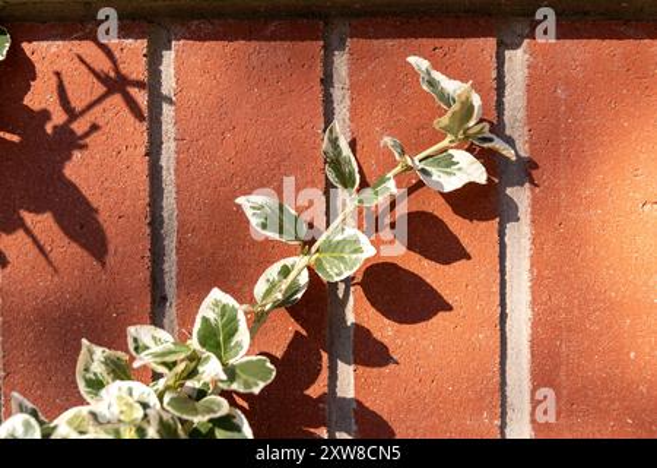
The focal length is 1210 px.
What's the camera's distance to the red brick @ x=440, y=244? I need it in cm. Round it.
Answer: ~53 centimetres
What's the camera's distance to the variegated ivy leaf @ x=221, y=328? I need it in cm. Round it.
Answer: ~50 centimetres
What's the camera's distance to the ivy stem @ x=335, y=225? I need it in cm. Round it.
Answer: ~52 centimetres
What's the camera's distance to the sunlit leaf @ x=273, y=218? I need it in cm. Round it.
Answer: ~51 centimetres
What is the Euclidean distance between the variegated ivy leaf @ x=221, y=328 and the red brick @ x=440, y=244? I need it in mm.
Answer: ~103 millimetres
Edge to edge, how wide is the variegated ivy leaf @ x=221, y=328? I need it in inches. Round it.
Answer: ~1 inch
